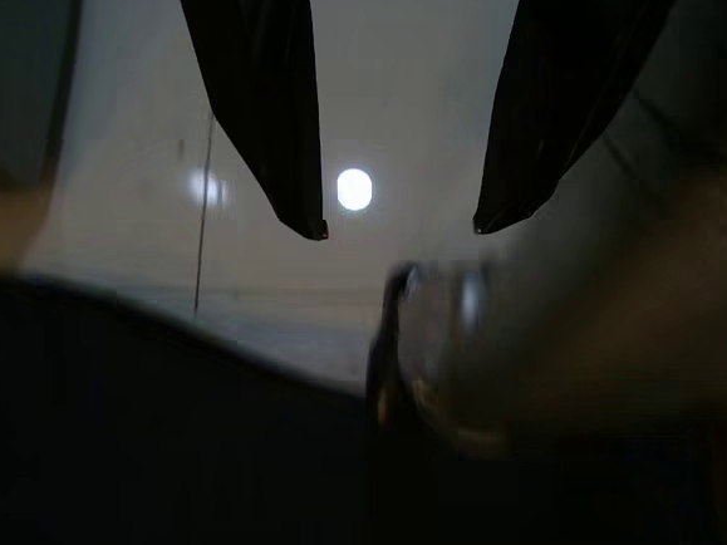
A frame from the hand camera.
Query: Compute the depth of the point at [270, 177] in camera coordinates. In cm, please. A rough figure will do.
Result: Depth: 9 centimetres.
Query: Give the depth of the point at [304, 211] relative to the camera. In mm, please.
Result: I'd say 100 millimetres.
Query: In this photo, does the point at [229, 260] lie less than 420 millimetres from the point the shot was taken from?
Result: No.
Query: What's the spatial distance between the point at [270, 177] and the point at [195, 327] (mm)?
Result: That's roughly 583 millimetres.
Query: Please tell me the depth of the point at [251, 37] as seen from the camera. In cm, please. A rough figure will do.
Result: Roughly 7 centimetres.
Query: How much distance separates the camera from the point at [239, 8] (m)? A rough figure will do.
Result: Close to 0.06 metres.
